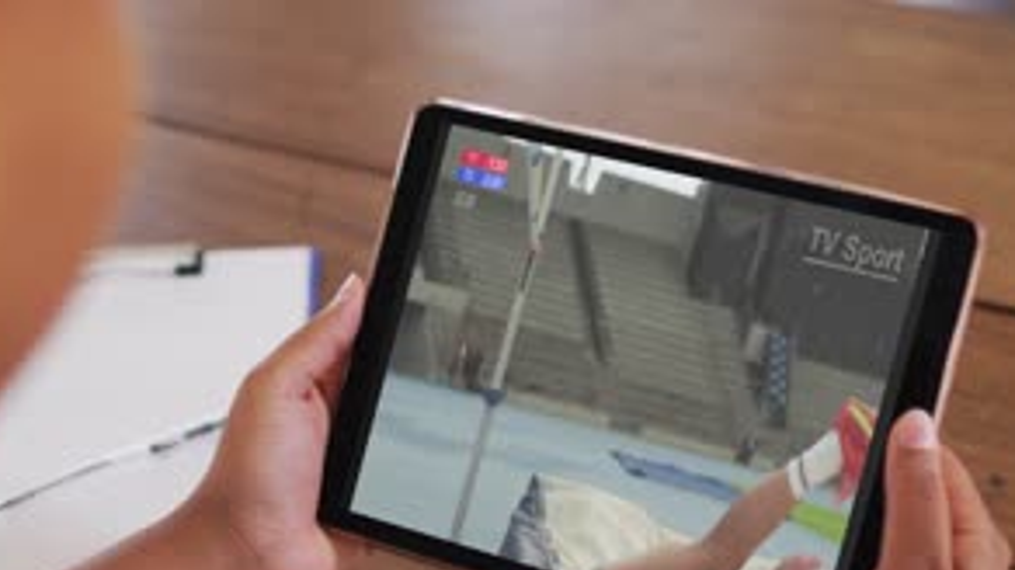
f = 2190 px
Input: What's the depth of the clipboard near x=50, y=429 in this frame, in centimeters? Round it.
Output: roughly 107 centimeters
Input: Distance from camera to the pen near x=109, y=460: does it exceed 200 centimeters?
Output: no
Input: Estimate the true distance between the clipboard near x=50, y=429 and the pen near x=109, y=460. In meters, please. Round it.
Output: roughly 0.04 meters
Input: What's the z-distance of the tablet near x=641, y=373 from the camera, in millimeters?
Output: roughly 946 millimeters
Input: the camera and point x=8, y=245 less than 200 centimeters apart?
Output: yes
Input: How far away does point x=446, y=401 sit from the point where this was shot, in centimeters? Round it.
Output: roughly 96 centimeters
